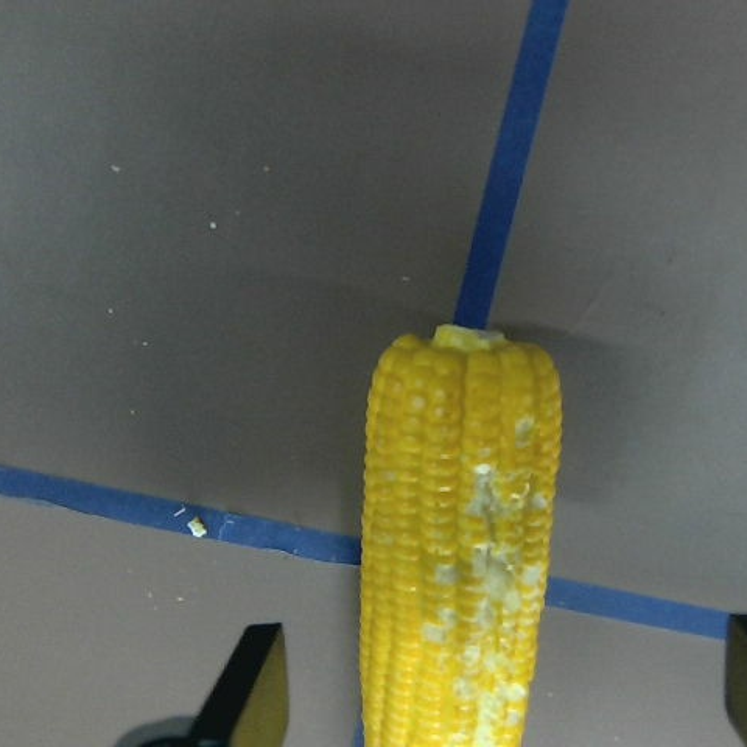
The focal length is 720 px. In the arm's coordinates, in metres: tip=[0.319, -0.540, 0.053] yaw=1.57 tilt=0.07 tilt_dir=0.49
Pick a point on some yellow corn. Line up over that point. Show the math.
Yellow corn: at (466, 529)
Going straight down, the gripper lands at: (492, 591)
Error right in the image: about -0.007 m
Error up in the image: about 0.017 m
Image right, in the arm's axes = (cos(yaw), sin(yaw)) = (cos(1.57), sin(1.57)) = (0.001, 1.000)
Image up, in the arm's axes = (-sin(yaw), cos(yaw)) = (-1.000, 0.001)
Move = error right * image right + error up * image up = -0.007 * (0.001, 1.000) + 0.017 * (-1.000, 0.001) = (-0.017, -0.007) m
Target = tip + move = (0.319, -0.540) + (-0.017, -0.007) = (0.302, -0.547) m
Length of the move = sqrt((-0.017)^2 + (-0.007)^2) = 0.018 m
Lined up before the move (within 0.02 m)? 0.018 < 0.02, so yes
